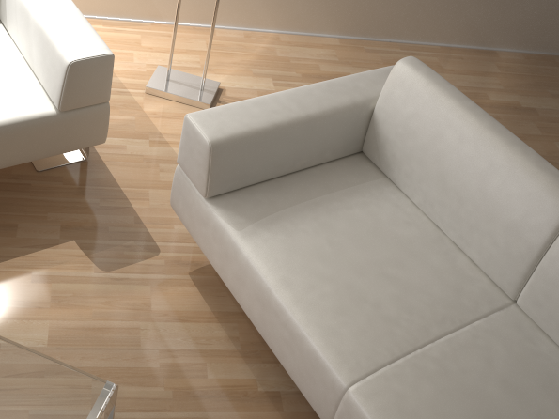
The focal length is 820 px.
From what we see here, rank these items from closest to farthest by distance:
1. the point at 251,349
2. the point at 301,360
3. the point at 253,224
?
1. the point at 301,360
2. the point at 253,224
3. the point at 251,349

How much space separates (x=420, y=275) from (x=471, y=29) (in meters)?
2.17

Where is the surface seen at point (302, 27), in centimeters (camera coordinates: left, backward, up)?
(-12, -405, 90)

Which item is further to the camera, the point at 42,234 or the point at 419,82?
the point at 42,234

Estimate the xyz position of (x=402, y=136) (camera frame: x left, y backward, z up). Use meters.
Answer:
(-0.39, -2.65, 0.23)

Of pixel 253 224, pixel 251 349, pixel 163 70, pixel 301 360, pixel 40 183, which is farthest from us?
pixel 163 70

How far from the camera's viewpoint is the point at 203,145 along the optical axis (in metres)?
2.43

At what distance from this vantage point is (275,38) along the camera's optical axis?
400 centimetres

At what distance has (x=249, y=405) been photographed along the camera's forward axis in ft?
8.25

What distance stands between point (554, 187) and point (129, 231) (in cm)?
139

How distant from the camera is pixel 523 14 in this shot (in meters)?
4.21

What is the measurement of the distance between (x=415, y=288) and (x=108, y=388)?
87cm

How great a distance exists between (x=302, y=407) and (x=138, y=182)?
1.01m

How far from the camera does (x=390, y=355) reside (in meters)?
2.23

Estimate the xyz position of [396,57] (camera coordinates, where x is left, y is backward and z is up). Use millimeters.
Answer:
(-588, -4082, 747)

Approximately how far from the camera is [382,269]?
95.9 inches

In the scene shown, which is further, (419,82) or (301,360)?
(419,82)

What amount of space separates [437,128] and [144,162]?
1167 mm

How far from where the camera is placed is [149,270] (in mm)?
2785

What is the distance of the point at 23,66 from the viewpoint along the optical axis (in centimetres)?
279

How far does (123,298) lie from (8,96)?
75 centimetres

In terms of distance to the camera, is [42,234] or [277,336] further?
[42,234]

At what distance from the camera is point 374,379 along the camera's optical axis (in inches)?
85.8
